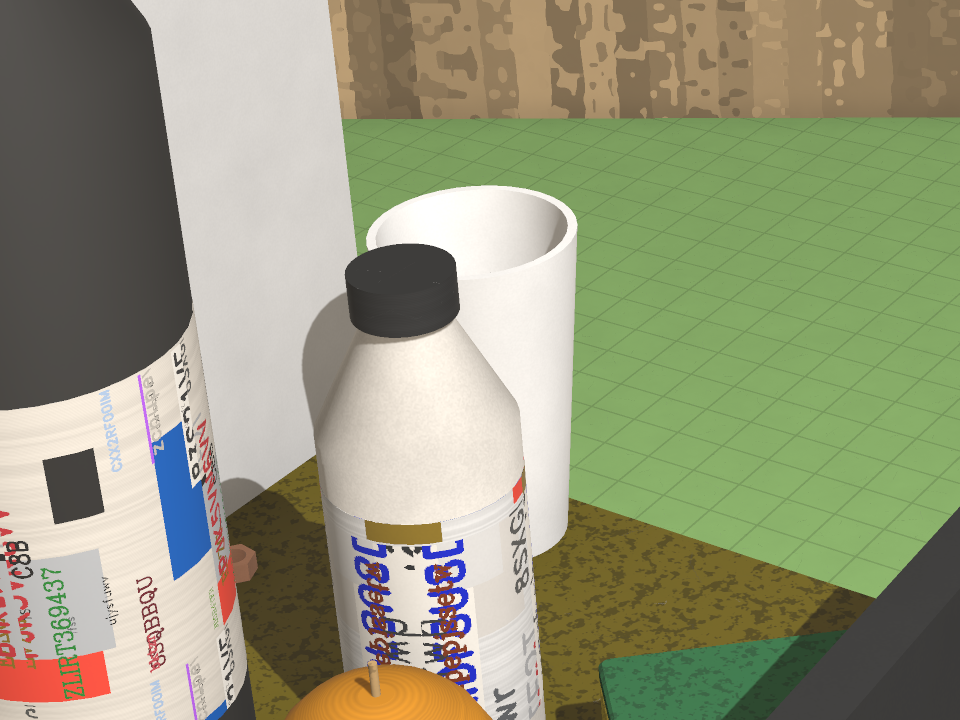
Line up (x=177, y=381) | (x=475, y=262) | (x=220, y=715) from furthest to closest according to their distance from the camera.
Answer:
(x=475, y=262) > (x=220, y=715) > (x=177, y=381)

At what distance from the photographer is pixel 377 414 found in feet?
2.241

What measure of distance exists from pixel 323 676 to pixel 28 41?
10.32 inches

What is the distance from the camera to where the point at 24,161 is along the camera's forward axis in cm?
60.6

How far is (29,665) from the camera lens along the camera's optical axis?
674mm

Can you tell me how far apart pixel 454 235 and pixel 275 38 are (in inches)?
3.44

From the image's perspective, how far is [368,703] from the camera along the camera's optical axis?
67.3cm

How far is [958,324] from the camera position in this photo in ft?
8.933

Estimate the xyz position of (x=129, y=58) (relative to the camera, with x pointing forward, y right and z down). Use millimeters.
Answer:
(622, -86, -74)

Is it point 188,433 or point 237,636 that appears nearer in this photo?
point 188,433

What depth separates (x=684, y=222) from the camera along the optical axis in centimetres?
299.0

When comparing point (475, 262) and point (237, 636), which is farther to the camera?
point (475, 262)

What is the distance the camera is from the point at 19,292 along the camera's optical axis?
0.621m

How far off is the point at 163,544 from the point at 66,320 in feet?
0.246

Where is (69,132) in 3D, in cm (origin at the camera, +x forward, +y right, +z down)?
(60.9, -9.8, -5.4)

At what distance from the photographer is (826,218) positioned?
297.0 cm

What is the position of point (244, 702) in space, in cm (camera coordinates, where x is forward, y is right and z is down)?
(72.4, -6.7, 9.7)

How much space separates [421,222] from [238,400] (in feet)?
0.307

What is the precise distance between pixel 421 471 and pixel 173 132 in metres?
0.182

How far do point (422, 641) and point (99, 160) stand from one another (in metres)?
0.173

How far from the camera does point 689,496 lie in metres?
2.467

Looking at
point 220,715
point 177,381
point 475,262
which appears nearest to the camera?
point 177,381

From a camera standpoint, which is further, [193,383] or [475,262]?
[475,262]
